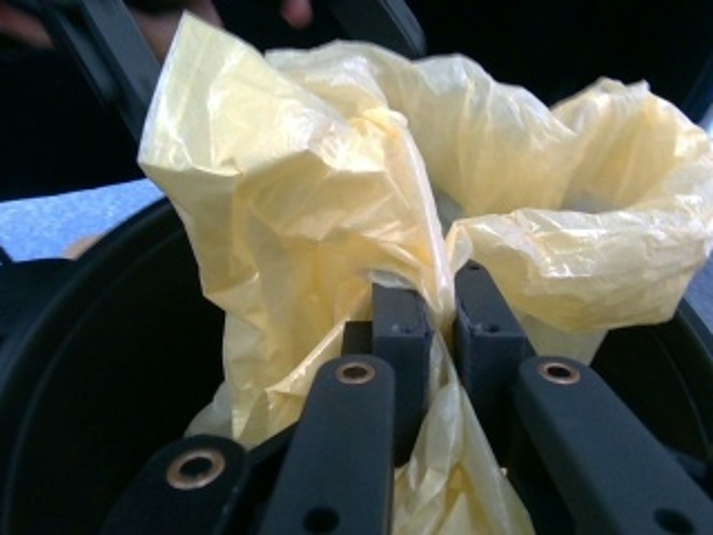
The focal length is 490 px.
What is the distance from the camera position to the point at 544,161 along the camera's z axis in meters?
0.172

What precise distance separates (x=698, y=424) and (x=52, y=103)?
4.345 ft

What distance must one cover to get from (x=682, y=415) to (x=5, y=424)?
236 mm

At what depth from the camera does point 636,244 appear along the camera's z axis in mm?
129

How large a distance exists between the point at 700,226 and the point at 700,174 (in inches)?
1.04

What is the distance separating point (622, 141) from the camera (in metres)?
0.170

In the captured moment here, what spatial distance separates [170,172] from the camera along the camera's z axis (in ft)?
0.340

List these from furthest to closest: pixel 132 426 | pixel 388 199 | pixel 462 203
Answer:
pixel 132 426 → pixel 462 203 → pixel 388 199

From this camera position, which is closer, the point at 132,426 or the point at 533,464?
the point at 533,464

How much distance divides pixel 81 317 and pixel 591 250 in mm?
177

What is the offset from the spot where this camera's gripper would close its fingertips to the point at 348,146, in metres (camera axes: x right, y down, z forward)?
(-0.017, -0.036, 0.006)

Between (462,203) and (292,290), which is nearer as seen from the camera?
(292,290)

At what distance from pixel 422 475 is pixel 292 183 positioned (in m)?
0.069

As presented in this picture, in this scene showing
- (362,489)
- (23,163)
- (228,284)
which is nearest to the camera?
(362,489)

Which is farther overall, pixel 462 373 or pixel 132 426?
pixel 132 426

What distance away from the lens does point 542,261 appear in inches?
5.17

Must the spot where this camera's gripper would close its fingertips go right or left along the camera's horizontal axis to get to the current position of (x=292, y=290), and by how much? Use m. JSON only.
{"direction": "left", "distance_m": 0.033}

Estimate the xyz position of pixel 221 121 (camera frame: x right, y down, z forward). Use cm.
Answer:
(-3.1, -3.4, 11.3)

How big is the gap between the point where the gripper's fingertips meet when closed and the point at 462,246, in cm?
2.4

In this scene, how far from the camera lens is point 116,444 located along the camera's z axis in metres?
0.198

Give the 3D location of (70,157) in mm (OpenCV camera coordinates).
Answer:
(-737, -285, 1283)

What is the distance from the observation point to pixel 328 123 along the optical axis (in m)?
0.119

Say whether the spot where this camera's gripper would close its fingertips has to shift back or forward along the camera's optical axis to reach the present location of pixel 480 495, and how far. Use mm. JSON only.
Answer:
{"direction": "back", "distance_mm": 32}

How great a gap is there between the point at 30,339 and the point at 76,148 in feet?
4.226

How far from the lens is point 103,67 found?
125 mm

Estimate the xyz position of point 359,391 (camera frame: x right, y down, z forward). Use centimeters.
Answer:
(0.1, 1.8, 7.2)

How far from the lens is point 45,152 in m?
1.252
